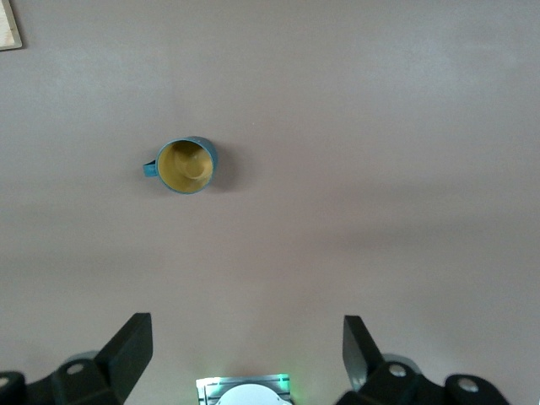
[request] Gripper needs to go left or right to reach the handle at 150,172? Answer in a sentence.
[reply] To reach the handle at 150,172, the hand has to go left.
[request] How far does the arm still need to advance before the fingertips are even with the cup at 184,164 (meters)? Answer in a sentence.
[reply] Along the gripper's pointing direction, the cup at 184,164 lies ahead of the fingertips by 0.413 meters.
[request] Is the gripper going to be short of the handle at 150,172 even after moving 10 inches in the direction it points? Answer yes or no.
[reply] Yes.
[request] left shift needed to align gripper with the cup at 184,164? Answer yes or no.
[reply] Yes.
